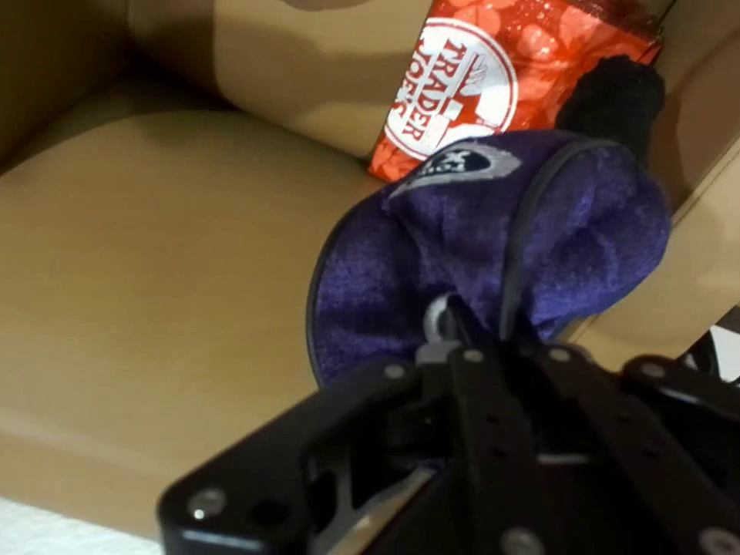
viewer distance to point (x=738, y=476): 0.11 meters
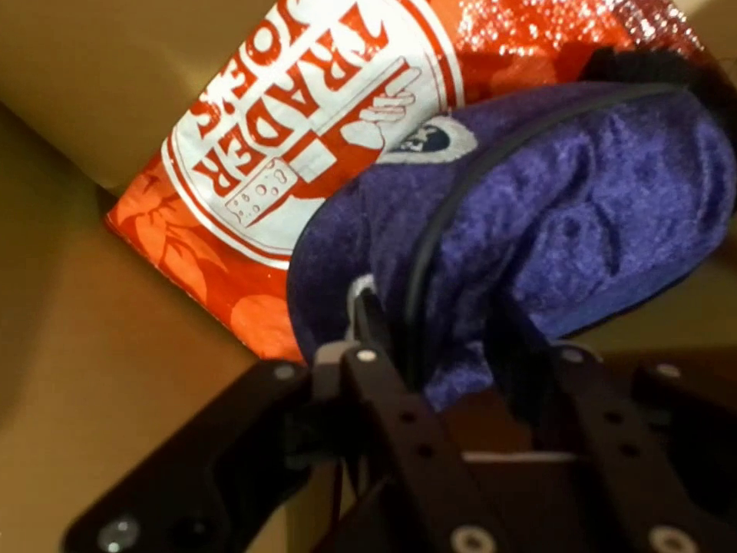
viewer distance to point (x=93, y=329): 0.28 meters
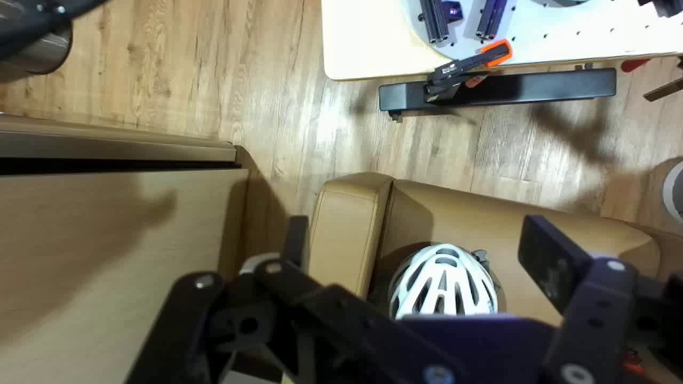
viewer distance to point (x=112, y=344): 0.98 meters
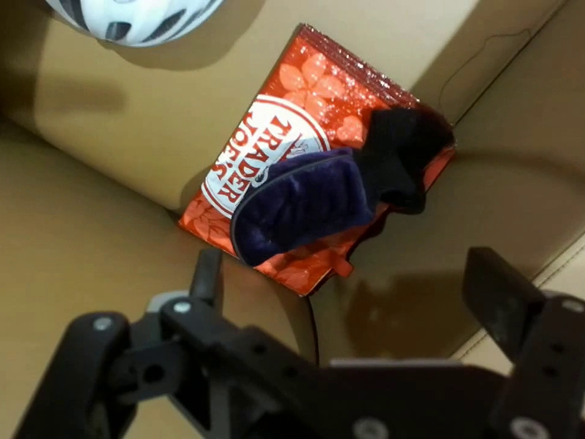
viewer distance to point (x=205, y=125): 0.51 meters
